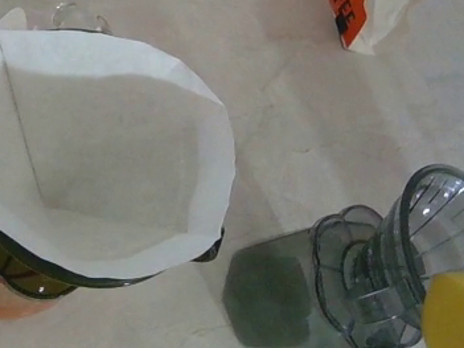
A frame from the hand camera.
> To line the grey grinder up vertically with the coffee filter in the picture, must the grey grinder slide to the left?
yes
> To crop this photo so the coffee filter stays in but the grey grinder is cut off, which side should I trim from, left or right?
right
